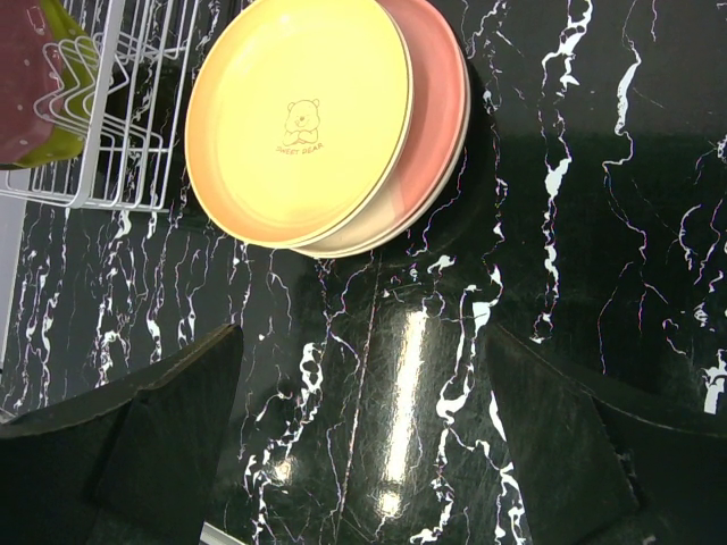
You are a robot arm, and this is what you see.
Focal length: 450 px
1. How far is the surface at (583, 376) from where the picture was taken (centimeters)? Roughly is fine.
10 centimeters.
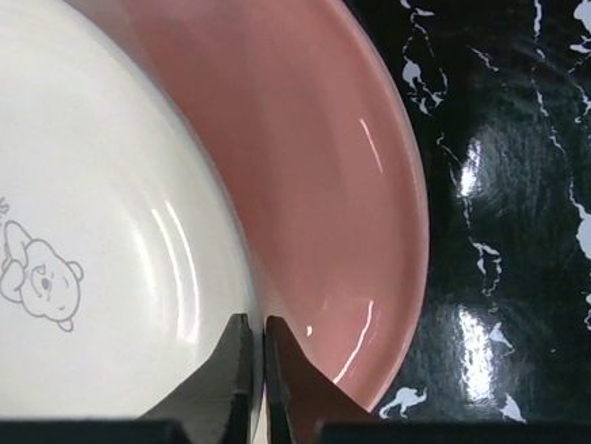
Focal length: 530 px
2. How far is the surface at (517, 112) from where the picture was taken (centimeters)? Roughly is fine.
19 centimeters.
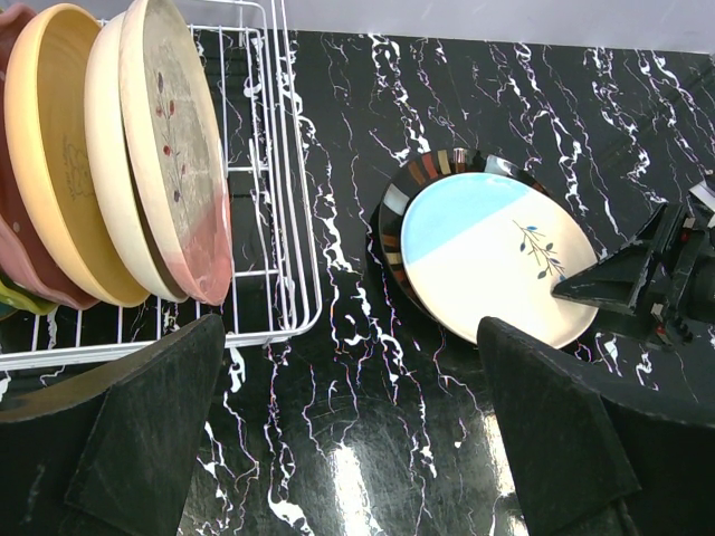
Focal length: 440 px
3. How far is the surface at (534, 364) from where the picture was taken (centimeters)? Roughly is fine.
10 centimeters.
